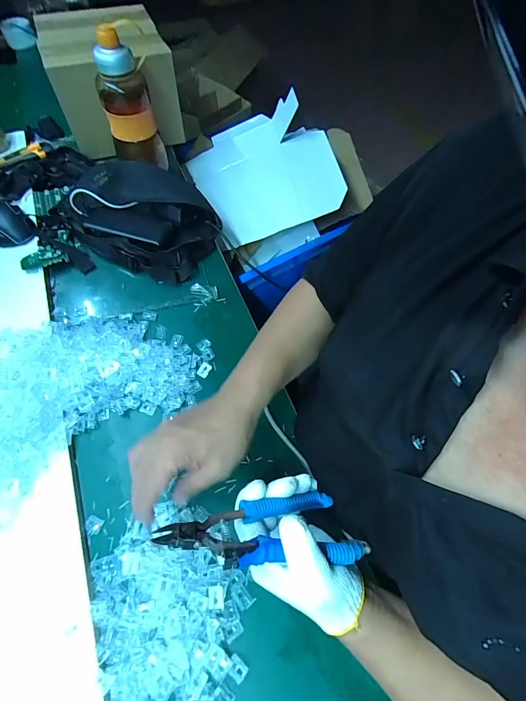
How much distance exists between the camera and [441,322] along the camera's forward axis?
219mm

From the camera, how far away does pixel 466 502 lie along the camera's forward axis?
0.207m

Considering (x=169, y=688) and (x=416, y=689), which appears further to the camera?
(x=169, y=688)

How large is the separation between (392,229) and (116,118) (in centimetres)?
54.5

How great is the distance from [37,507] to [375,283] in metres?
0.457

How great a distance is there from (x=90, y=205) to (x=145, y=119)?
0.183 meters

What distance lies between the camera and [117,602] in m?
0.356

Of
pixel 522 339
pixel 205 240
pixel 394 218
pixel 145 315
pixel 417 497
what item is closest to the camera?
pixel 522 339

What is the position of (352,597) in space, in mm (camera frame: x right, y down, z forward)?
(81, 222, 299)

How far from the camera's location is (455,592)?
0.741 ft

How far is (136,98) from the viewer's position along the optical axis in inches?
22.11

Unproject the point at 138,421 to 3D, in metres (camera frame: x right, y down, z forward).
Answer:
(-0.174, 0.099, 0.464)

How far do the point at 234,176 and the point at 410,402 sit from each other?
78.0 cm

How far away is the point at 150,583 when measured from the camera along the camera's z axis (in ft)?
1.177

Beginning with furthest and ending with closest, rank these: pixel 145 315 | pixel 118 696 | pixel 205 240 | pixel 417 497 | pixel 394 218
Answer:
pixel 205 240, pixel 145 315, pixel 118 696, pixel 394 218, pixel 417 497

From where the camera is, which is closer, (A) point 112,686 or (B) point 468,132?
(B) point 468,132

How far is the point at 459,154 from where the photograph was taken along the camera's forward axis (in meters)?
0.246

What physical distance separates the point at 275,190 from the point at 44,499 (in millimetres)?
821

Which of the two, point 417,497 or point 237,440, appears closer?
point 417,497

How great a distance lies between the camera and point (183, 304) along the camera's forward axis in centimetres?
55.7

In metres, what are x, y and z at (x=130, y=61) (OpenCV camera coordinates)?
(-0.207, -0.454, 0.523)

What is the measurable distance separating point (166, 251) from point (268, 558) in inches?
18.97

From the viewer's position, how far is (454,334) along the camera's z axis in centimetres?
21.1
